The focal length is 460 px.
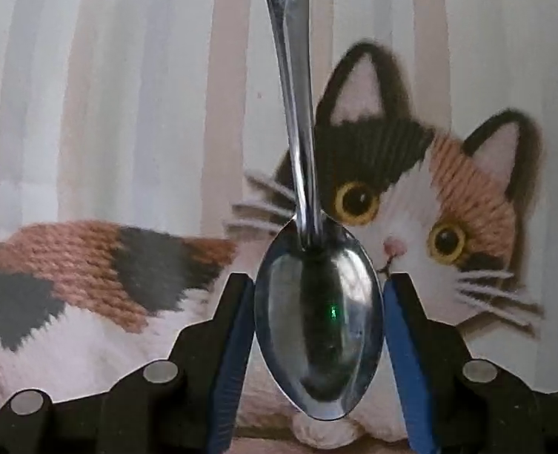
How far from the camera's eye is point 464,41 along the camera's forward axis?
0.561ft

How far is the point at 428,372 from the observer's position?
0.267 ft

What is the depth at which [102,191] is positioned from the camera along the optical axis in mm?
182

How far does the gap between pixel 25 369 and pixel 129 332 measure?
0.067 metres

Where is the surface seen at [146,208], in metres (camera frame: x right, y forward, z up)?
(-0.054, 0.181, 0.007)

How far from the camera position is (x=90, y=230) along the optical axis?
0.183m

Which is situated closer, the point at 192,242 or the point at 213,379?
the point at 213,379

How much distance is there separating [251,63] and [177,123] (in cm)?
3.9

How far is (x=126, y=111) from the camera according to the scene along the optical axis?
0.584ft

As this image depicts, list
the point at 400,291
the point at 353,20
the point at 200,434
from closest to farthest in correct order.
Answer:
the point at 200,434
the point at 400,291
the point at 353,20

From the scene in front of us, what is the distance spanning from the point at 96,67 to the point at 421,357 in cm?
17.0

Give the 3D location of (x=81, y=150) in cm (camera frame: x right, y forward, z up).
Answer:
(-8.5, 18.1, 3.0)

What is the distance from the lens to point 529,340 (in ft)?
0.593

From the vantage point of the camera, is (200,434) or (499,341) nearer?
(200,434)

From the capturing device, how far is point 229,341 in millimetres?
97

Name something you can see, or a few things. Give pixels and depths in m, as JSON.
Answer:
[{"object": "cat-print tablecloth", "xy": [55, 35], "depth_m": 0.177}]

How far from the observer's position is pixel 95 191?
0.597ft

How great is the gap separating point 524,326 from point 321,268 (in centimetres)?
12.4
